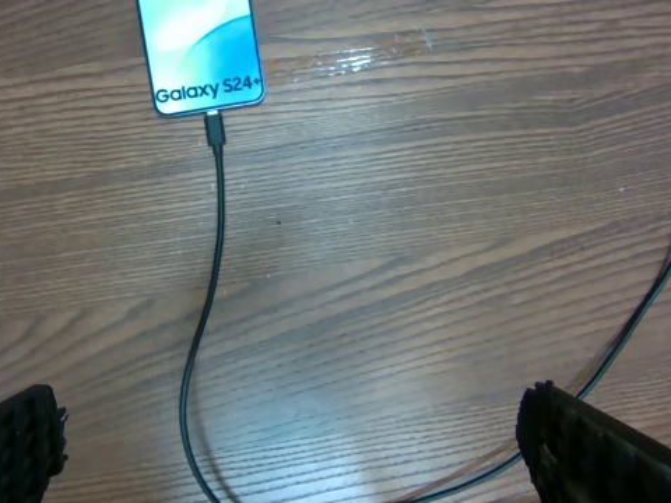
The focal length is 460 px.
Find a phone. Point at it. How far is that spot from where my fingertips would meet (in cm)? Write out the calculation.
Where the fingertips would meet: pixel (277, 413), depth ≈ 9.5 cm
Phone: pixel (199, 32), depth ≈ 29.7 cm
Forward = object depth - fingertip depth = 29.7 - 9.5 = 20.2 cm
Right of the fingertips ≈ -5.4 cm
Down from the fingertips ≈ -17.8 cm
Straight-line distance = √(forward² + right² + down²) = √(20.2² + (-5.4)² + (-17.8)²) = 27.5 cm
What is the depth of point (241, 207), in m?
0.316
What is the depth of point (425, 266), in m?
0.322
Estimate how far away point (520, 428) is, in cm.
9.2
